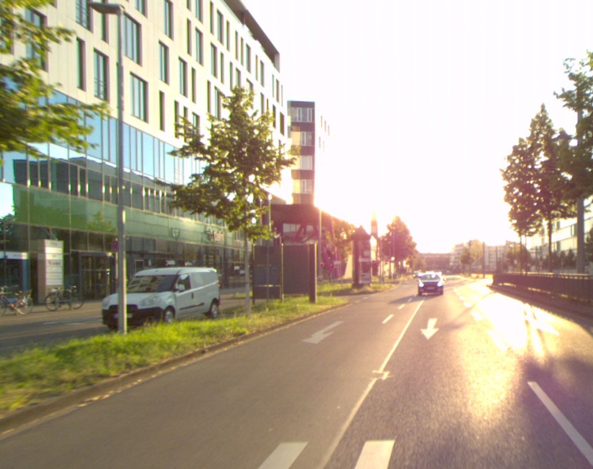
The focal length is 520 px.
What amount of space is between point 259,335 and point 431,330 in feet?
14.9

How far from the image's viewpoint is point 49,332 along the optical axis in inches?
702

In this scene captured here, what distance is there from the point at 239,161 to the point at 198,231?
28.2 m

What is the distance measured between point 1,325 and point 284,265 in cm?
998

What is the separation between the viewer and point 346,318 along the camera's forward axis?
1854 cm

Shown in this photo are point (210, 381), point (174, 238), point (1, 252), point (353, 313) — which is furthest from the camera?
point (174, 238)

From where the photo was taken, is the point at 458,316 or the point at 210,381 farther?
the point at 458,316

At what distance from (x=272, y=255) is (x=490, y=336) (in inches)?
487

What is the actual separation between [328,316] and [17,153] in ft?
47.4

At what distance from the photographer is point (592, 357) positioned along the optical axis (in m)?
8.18

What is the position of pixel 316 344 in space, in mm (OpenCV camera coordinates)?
(556, 2615, 12394)

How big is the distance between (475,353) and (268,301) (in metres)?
17.3

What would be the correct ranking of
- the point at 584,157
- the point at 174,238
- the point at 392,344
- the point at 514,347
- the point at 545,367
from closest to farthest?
1. the point at 545,367
2. the point at 514,347
3. the point at 392,344
4. the point at 584,157
5. the point at 174,238

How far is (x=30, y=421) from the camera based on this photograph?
6743 millimetres

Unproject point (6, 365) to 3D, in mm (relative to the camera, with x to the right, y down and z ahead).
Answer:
(-5238, 2570, 11573)

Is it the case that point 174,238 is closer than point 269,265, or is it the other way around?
point 269,265

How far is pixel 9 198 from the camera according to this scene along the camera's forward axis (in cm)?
2760

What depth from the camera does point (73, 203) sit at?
31394 mm

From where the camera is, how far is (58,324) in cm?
2047

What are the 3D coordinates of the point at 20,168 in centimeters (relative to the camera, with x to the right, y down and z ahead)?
(-307, -73, 737)

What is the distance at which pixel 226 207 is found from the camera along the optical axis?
16100 millimetres

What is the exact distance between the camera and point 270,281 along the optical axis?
80.2 ft

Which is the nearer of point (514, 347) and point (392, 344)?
point (514, 347)
